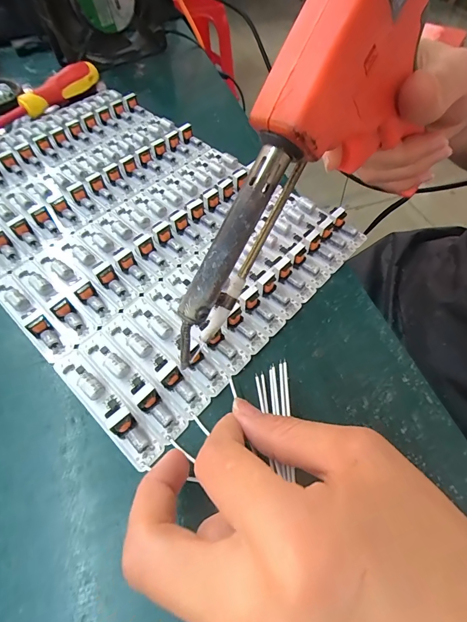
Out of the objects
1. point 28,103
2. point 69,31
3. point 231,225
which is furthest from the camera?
point 69,31

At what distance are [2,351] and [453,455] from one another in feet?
0.766

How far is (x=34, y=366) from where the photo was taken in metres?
0.192

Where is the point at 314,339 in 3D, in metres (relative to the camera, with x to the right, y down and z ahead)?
(0.045, 0.014, 0.195)

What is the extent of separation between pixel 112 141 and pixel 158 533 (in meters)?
0.292

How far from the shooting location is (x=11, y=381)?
0.187 metres

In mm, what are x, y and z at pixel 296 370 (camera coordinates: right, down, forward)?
(33, 30, 186)

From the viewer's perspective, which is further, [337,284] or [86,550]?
[337,284]

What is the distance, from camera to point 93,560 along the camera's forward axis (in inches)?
5.86

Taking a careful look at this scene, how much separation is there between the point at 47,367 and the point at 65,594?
98 millimetres

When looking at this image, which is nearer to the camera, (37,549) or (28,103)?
(37,549)

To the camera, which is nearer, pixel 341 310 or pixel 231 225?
pixel 231 225

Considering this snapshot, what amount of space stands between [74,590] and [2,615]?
1.01 inches

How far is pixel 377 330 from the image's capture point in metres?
0.197

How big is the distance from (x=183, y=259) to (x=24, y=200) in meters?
0.127

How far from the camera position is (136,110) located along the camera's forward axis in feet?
1.024

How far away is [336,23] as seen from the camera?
115mm

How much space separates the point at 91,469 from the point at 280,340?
11.0 cm

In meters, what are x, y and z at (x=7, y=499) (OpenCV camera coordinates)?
(-0.097, 0.080, 0.160)

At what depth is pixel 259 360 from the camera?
190mm

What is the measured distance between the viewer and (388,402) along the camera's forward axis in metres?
0.177

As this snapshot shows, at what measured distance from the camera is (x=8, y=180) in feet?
0.879

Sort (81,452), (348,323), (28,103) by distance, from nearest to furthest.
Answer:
(81,452) → (348,323) → (28,103)
